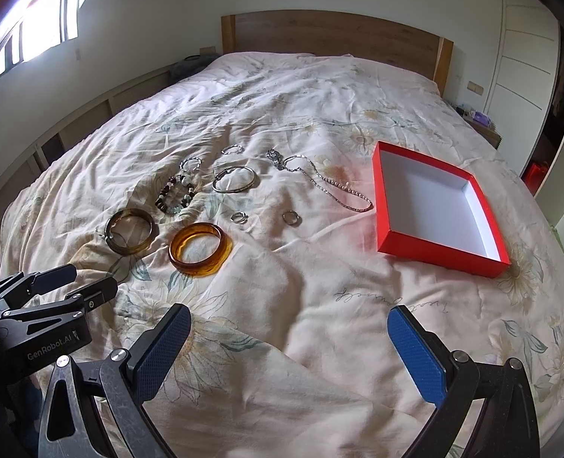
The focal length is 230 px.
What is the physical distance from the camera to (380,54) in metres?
1.282

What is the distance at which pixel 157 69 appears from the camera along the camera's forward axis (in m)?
1.382

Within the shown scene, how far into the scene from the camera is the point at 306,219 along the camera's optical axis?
29.7 centimetres

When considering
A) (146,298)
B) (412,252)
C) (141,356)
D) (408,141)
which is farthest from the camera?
(408,141)

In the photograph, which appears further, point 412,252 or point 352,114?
point 352,114

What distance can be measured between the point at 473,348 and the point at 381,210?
0.195m

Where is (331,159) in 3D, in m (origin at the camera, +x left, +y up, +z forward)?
(-0.084, 0.117, 0.374)

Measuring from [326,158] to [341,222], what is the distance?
0.141 meters

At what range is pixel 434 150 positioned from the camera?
1.396 ft

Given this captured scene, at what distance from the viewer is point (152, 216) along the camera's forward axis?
0.299 m

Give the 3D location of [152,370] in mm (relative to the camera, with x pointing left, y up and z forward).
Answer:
(47, -49, 61)

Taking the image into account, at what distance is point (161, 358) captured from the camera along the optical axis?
69mm

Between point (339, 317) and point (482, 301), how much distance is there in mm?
193

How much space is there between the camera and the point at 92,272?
20.7 cm

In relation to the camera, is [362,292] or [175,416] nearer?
[175,416]

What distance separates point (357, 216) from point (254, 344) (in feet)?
0.687

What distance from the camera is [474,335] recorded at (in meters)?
0.162
